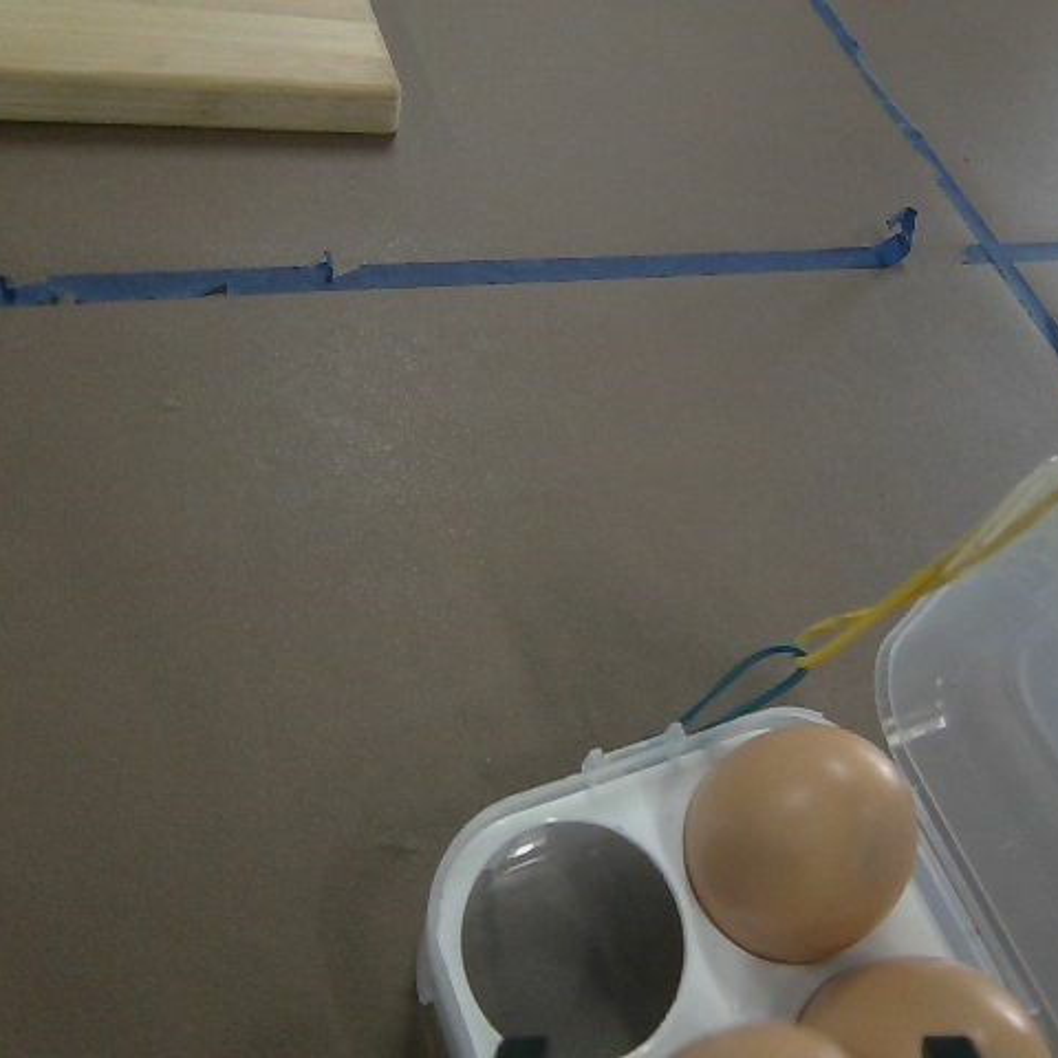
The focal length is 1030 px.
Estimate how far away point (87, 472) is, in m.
0.240
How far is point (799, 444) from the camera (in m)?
0.323
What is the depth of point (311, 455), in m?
0.263
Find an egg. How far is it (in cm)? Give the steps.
Position in the image: (803, 825)
Opposite edges: (716, 925), (884, 757)
Size in pixels = √((884 − 716)² + (925 − 757)²) = 238 px
Physical size ≈ 4.6 cm
Depth = focal length × physical size ÷ size in pixels = 1030 × 4.6 ÷ 238 = 19.9 cm
